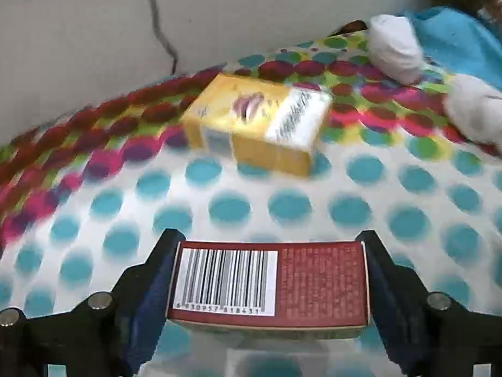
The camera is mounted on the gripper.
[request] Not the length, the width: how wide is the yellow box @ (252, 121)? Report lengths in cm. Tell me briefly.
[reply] The yellow box @ (252, 121) is roughly 5.8 cm across.
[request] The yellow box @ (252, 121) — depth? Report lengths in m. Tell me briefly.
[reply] The distance from the camera to the yellow box @ (252, 121) is 0.201 m.
